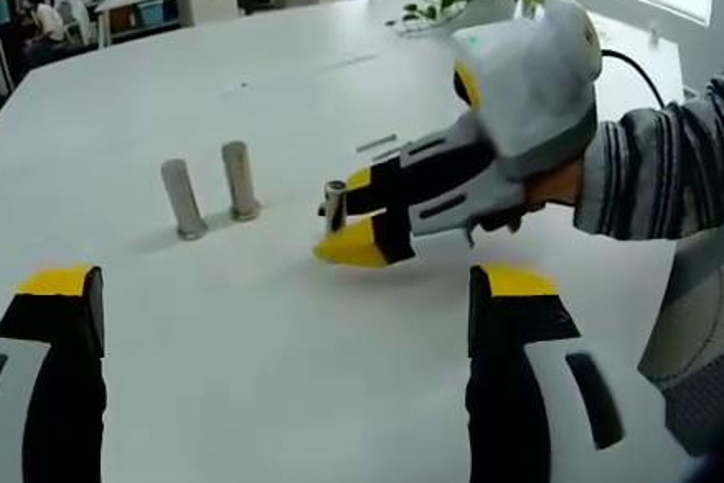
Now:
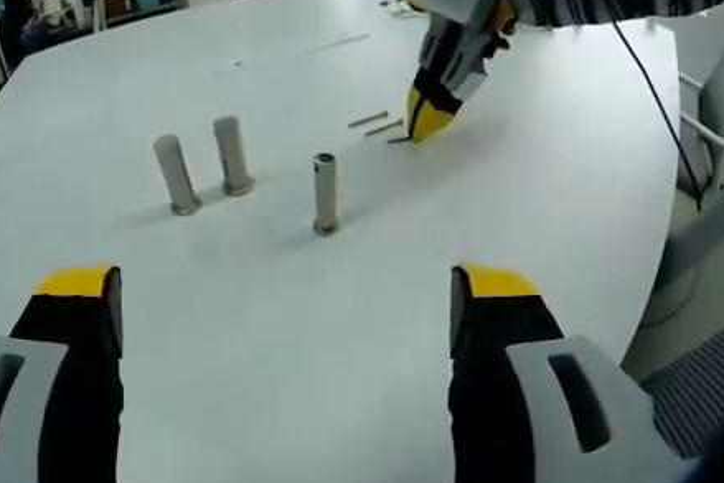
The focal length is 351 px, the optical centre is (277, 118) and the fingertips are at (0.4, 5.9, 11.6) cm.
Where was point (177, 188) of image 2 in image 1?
[183, 213]
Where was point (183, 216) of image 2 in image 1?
[190, 241]
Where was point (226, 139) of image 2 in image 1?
[234, 164]
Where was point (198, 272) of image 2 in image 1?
[205, 295]
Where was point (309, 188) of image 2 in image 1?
[319, 214]
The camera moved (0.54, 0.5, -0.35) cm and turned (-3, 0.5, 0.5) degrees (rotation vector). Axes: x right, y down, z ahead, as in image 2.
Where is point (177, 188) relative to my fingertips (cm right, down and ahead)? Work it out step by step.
In image 1: (183, 213)
Lens distortion: small
With the camera's turn undone = (183, 213) rotated by (3, -0.5, -0.5) degrees = (182, 195)
Disparity in y = 195 - 188 = 7 px, too small to triangulate
Depth by eye: about 25.9 cm
Right of the camera: about -7.7 cm
Down from the camera: about 5.4 cm
Offset = (right, down, depth) - fingertips = (-7.7, 5.4, 25.9) - (0.4, 5.9, 11.6) = (-8.1, -0.5, 14.3) cm
Between the fingers? no
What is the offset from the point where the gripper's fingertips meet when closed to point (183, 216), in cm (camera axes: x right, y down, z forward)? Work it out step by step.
In image 1: (190, 241)
Lens distortion: small
With the camera's turn undone = (190, 241) rotated by (3, -0.5, -0.5) degrees = (189, 222)
Disparity in x = 189 - 183 = 6 px, too small to triangulate
Depth by eye: about 26.7 cm
Right of the camera: about -7.5 cm
Down from the camera: about 7.9 cm
Offset = (right, down, depth) - fingertips = (-7.5, 7.9, 26.7) - (0.4, 5.9, 11.6) = (-7.9, 2.0, 15.1) cm
Between the fingers? no
